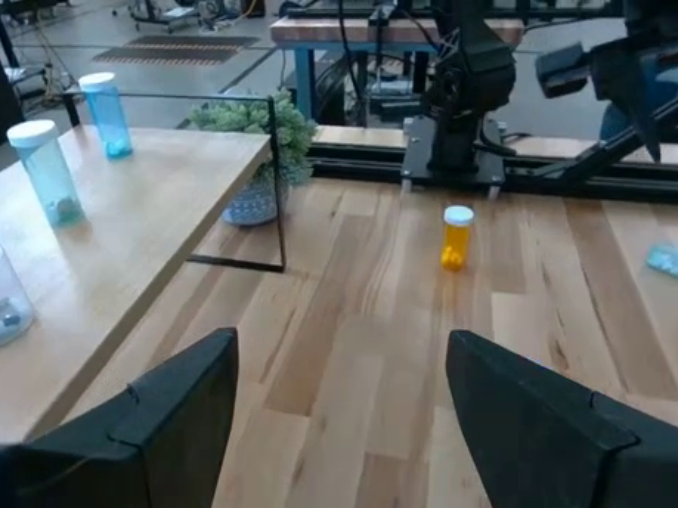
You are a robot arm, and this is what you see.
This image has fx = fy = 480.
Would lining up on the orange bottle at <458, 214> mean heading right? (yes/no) Yes.
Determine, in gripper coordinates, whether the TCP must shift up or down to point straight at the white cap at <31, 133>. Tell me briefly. The gripper should go up.
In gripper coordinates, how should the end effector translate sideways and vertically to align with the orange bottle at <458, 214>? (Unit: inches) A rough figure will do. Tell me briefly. Shift 5 in to the right and 2 in down.
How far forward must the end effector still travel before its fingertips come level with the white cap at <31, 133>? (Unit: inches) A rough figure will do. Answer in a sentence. Projected onto the approach axis, the distance from the fingertips to the white cap at <31, 133> comes to 8 in.
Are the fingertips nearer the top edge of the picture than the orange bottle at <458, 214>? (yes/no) No.
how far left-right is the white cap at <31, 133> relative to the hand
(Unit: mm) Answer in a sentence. The arm's lateral step to align the jaws with the white cap at <31, 133> is 174 mm to the left.
